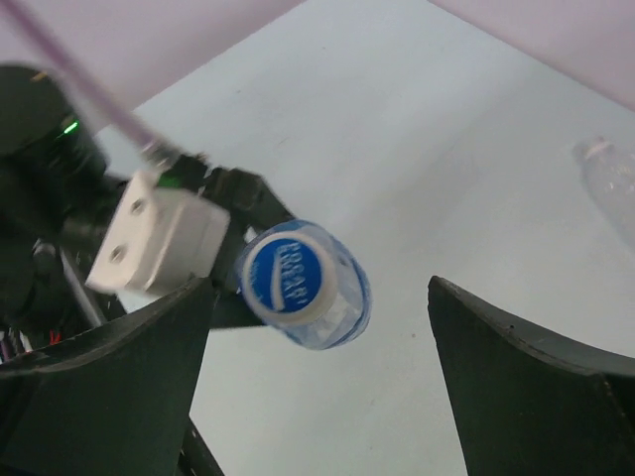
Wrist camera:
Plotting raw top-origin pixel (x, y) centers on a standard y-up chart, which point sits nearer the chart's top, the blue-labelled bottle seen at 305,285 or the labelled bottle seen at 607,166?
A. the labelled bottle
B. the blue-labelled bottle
B.
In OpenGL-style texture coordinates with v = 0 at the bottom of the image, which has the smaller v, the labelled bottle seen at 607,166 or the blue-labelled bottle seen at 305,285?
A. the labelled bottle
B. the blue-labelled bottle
B.
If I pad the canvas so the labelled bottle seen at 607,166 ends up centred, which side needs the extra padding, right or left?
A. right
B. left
A.
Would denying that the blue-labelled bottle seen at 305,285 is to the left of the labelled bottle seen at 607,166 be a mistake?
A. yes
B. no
A.
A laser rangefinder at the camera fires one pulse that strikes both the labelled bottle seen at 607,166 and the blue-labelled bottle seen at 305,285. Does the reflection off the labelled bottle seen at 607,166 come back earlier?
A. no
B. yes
A.
